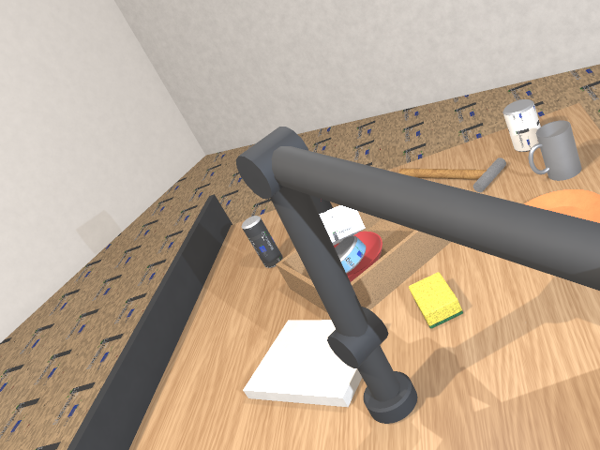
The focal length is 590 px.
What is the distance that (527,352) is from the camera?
90.7 centimetres

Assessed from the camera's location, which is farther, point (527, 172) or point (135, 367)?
point (527, 172)

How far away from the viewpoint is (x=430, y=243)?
4.010 feet

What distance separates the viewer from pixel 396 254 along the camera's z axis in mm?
1183

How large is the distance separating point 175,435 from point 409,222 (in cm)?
79.2

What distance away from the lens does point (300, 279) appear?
125.7 centimetres

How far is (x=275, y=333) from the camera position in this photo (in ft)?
4.151

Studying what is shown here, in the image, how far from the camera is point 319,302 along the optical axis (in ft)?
4.077

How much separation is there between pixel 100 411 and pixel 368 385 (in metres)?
0.539

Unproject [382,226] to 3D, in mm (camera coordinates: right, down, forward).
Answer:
(203, 3, 1428)

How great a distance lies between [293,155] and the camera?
2.203ft

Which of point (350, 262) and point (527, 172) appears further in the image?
point (527, 172)

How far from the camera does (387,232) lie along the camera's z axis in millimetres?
1396

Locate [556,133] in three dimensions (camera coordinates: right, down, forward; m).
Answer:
(0.564, -0.201, 1.264)

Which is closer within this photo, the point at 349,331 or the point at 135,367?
the point at 349,331

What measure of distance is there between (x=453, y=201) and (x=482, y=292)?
0.622 m

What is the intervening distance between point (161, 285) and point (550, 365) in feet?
3.020
